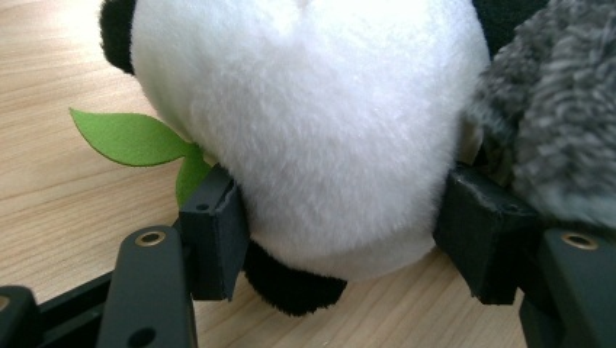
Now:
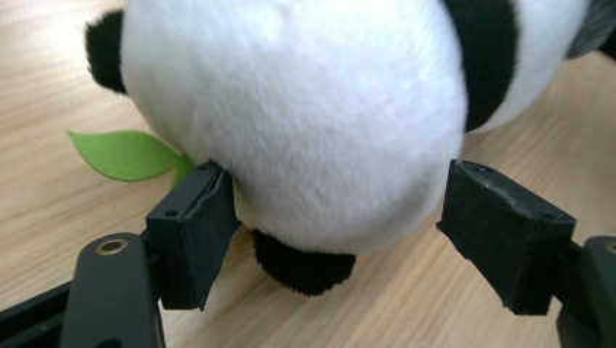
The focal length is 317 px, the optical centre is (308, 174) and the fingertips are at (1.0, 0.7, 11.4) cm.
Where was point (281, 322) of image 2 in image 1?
[277, 340]
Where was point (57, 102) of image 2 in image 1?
[67, 84]
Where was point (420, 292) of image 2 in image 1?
[429, 320]
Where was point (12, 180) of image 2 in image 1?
[10, 159]
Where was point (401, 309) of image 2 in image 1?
[407, 338]
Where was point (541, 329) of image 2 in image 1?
out of view
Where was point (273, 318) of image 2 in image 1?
[268, 335]
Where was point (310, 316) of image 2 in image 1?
[308, 336]
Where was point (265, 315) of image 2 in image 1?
[258, 331]
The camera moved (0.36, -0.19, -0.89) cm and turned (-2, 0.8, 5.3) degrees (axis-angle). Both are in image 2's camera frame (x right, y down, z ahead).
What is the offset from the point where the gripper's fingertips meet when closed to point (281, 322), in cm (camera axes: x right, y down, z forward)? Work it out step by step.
In image 1: (277, 340)
Lens distortion: small
With the camera's turn undone = (277, 340) rotated by (2, -0.8, -5.3) degrees = (288, 329)
Disparity in x = 288 − 281 = 7 px, too small to triangulate
Estimated depth ≈ 13.4 cm
Right of the camera = (x − centre x) × depth ÷ focal length = (281 − 308) × 13.4 ÷ 317 = -1.1 cm
Down from the camera = (y − centre y) × depth ÷ focal length = (322 − 174) × 13.4 ÷ 317 = 6.3 cm
Offset = (right, down, depth) − fingertips = (-1.1, 6.3, 13.4) − (1.0, 0.7, 11.4) = (-2.1, 5.6, 2.0) cm
If I closed now, would that point be between the fingertips? no
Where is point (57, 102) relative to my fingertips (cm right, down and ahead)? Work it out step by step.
In image 1: (67, 84)
Lens distortion: small
With the camera's turn undone = (67, 84) rotated by (2, -0.8, -5.3) degrees = (50, 94)
Disparity in y = 94 − 102 = -8 px, too small to triangulate
Estimated depth ≈ 16.9 cm
Right of the camera ≈ -13.6 cm
Down from the camera ≈ -3.9 cm
Offset = (right, down, depth) − fingertips = (-13.6, -3.9, 16.9) − (1.0, 0.7, 11.4) = (-14.6, -4.6, 5.5) cm
If I closed now, would that point be between the fingertips? no
